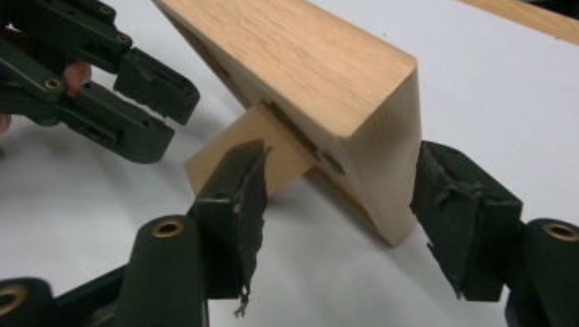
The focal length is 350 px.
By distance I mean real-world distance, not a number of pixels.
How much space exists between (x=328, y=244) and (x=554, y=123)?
0.182 meters

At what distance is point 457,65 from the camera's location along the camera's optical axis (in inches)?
10.91

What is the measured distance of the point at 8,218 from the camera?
0.200 metres

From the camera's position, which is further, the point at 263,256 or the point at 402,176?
the point at 263,256

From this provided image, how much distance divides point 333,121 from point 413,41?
266 mm

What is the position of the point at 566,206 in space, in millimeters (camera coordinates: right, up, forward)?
(154, -24, 187)

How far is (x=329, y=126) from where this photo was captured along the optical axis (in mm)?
79

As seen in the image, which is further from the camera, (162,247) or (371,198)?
(371,198)

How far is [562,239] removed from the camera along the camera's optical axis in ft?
0.200

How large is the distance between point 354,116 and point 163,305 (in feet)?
0.171

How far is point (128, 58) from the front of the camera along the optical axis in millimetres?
168

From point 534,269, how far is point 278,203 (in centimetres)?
14.7

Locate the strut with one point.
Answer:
(242, 149)

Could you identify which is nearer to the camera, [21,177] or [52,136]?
[21,177]

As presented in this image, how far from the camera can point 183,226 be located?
6.9cm

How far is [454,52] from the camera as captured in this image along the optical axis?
0.952ft

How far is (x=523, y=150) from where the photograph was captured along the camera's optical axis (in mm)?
214

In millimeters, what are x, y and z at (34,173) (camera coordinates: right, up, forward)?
(-156, -6, 221)
